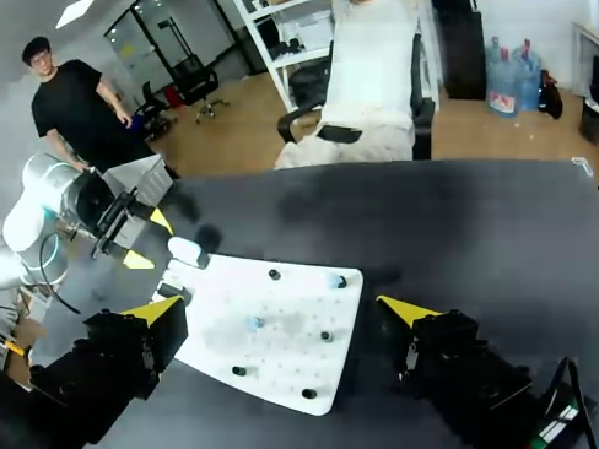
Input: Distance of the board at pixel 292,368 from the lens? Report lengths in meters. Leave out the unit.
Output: 0.23
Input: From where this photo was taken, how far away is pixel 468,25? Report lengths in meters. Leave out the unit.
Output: 1.06
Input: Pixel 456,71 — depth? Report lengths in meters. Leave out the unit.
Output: 1.41
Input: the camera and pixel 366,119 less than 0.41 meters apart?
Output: Nope.
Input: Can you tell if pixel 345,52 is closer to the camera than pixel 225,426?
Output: Nope.
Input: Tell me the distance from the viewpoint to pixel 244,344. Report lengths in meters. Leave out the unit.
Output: 0.26
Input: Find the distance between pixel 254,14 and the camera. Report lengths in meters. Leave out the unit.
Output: 1.29
